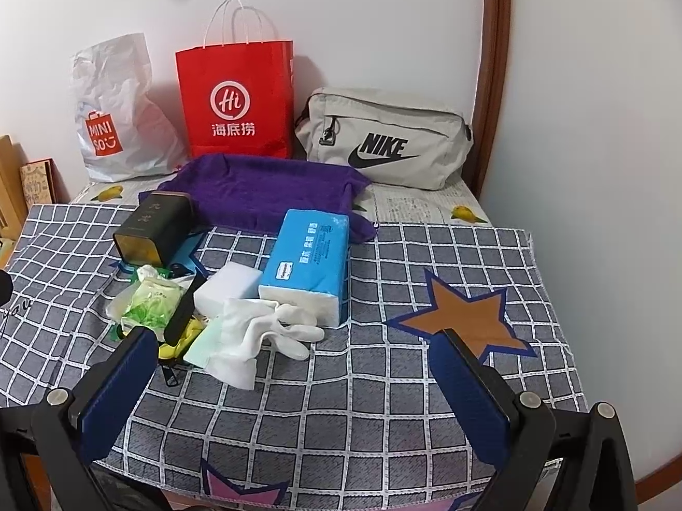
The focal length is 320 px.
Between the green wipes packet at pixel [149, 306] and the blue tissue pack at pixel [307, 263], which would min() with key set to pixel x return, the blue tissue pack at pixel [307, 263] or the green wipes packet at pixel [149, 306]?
The green wipes packet
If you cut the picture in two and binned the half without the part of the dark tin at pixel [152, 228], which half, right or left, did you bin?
Right
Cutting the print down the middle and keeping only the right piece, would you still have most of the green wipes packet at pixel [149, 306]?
No
